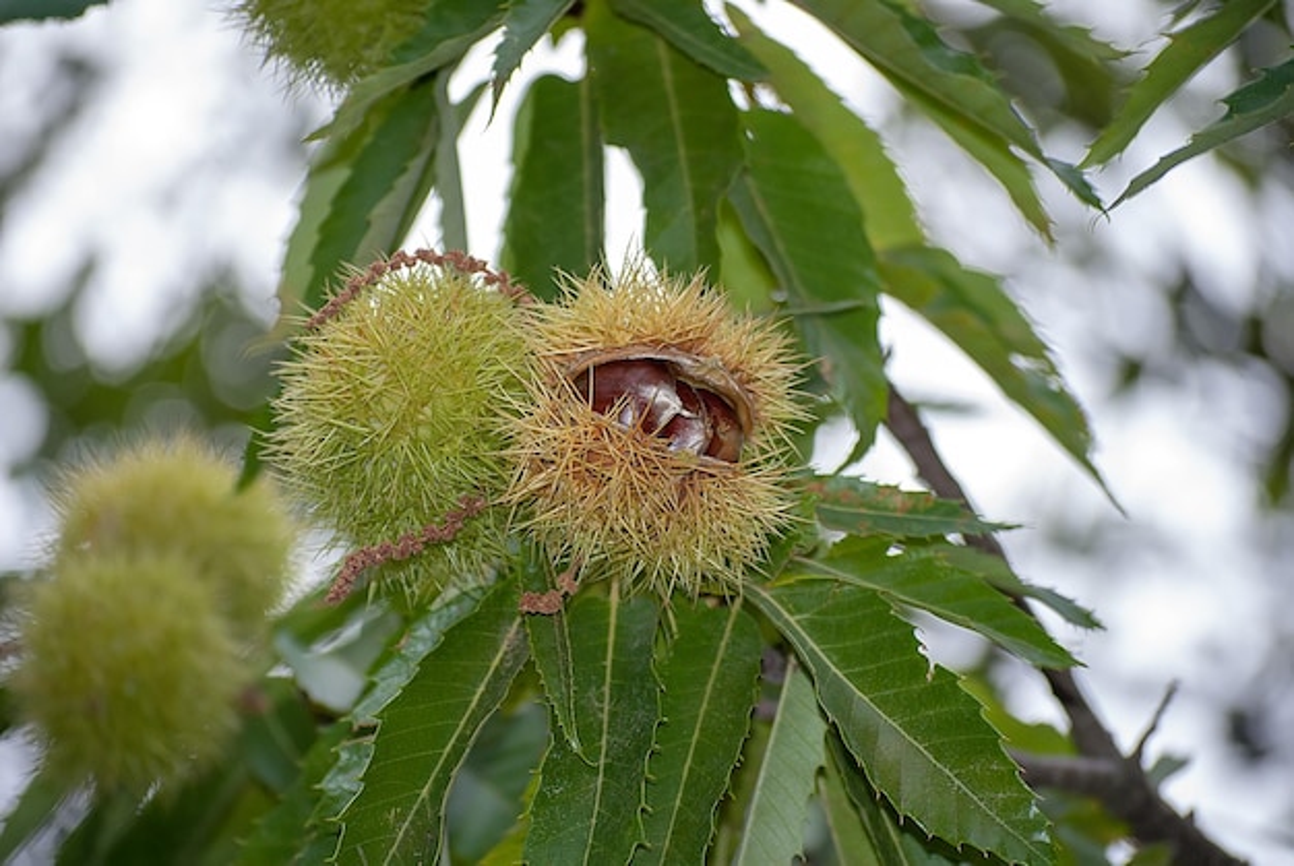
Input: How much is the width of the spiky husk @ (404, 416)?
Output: about 70 mm
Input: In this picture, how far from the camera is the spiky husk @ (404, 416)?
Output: about 470 mm
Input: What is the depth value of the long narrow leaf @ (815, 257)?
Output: about 574 mm
